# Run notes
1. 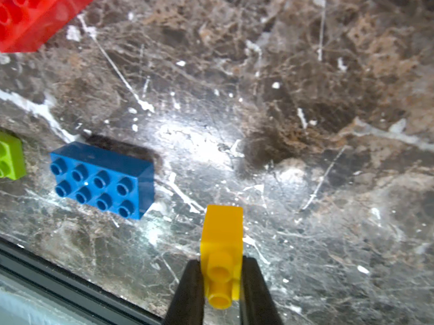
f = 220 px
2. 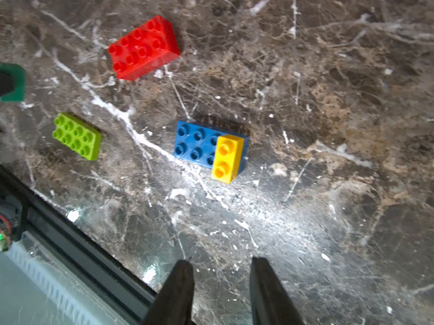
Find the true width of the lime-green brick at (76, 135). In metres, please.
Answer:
0.035
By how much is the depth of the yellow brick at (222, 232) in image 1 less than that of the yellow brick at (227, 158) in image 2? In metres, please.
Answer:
0.083
